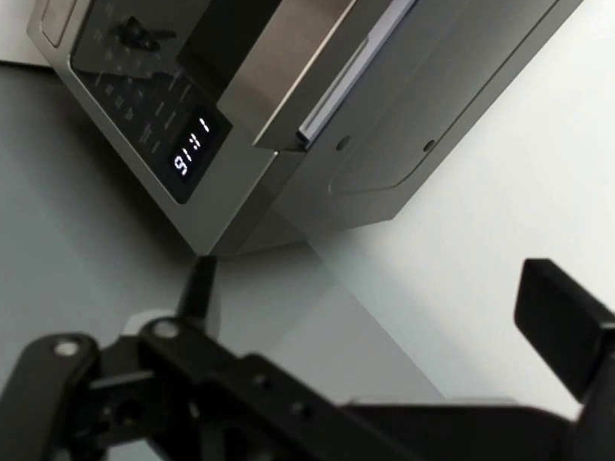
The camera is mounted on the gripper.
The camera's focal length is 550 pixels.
> How much extra depth does pixel 408,264 have over pixel 50,147, in centimetres? Number only.
17.9
> Does the camera see the pale strip @ 373,49 at a greater distance than the keypad @ 133,86? (Y/N)
N
> Please give distance of the pale strip @ 373,49 from the keypad @ 133,86. I need it in centimetres. Number only.
18.0
